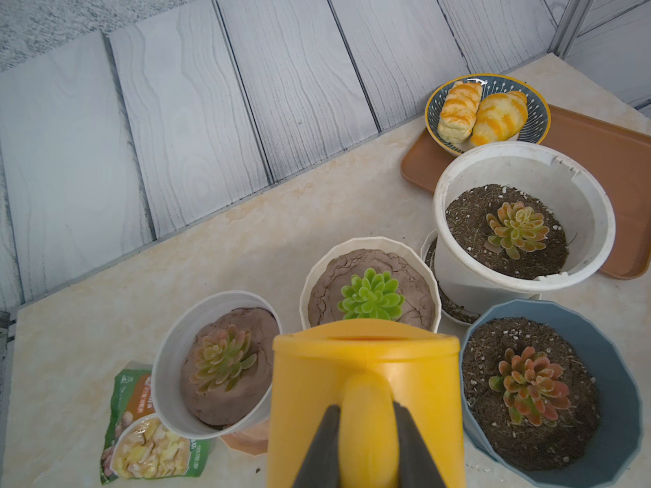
<question>Tell me how far into the scene point [71, 256] sits, measured from the camera.</question>
<answer>Close to 50.4 centimeters.</answer>
<question>Estimate the distance from the camera to point [467, 412].</question>
<answer>Looks like 19.9 centimeters.</answer>
<question>What's farther from the viewpoint: point [585, 355] or point [154, 390]?</question>
<answer>That would be point [154, 390].</answer>
<question>Can you measure point [154, 390] to point [585, 355]?</question>
<answer>Somewhere around 40.2 centimeters.</answer>
<question>How far away from the viewer does point [477, 81] sit?</question>
<answer>Around 49.3 centimeters.</answer>
<question>Straight-line distance, point [477, 81] to point [467, 412]?</question>
<answer>Approximately 53.2 centimeters.</answer>
